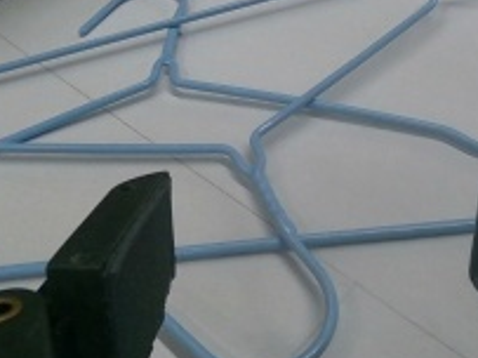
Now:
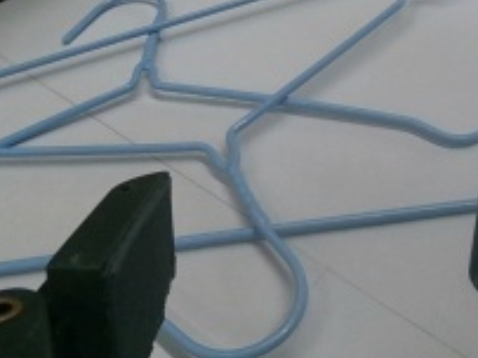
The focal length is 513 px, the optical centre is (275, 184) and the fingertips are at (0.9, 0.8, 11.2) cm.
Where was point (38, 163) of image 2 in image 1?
[53, 160]
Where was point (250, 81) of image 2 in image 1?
[275, 81]
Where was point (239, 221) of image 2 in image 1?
[263, 230]
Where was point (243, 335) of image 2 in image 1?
[269, 354]
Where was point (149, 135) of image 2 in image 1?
[169, 134]
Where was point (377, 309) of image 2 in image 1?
[411, 330]
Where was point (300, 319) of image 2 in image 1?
[330, 338]
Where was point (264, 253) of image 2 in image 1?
[291, 265]
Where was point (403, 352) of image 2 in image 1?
out of view
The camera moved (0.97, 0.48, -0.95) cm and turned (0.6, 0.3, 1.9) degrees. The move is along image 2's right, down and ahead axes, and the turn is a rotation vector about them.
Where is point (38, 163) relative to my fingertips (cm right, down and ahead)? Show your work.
Same point in image 1: (53, 160)
Lens distortion: small, but the shift is too small to rely on once the turn is undone
Estimated depth ≈ 23.3 cm
Right of the camera = (x − centre x) × depth ÷ focal length = (38 − 275) × 23.3 ÷ 513 = -10.8 cm
Down from the camera = (y − centre y) × depth ÷ focal length = (163 − 184) × 23.3 ÷ 513 = -1.0 cm
From the fingertips = (right, down, depth) − fingertips = (-10.8, -1.0, 23.3) − (0.9, 0.8, 11.2) = (-11.7, -1.8, 12.1) cm
Between the fingers? no
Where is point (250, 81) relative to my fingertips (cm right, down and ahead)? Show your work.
Same point in image 1: (275, 81)
Lens distortion: small
With the camera's turn undone = (275, 81) rotated by (-0.6, -0.3, -1.9) degrees = (269, 87)
Shift in x = 269 − 250 = 19 px
Pixels from centre = 269 − 275 = -6 px
Depth = (focal length × move right − pixels from centre × move ahead) ÷ shift = (513 × 0.97 − (-6) × (-0.95)) ÷ 19 = (497.61 − 5.7) ÷ 19 = 491.91 ÷ 19 = 25.9 cm
Right of the camera = (x − centre x) × depth ÷ focal length = (250 − 275) × 25.9 ÷ 513 = -1.3 cm
Down from the camera = (y − centre y) × depth ÷ focal length = (81 − 184) × 25.9 ÷ 513 = -5.2 cm
From the fingertips = (right, down, depth) − fingertips = (-1.3, -5.2, 25.9) − (0.9, 0.8, 11.2) = (-2.2, -6.0, 14.7) cm
Between the fingers? no
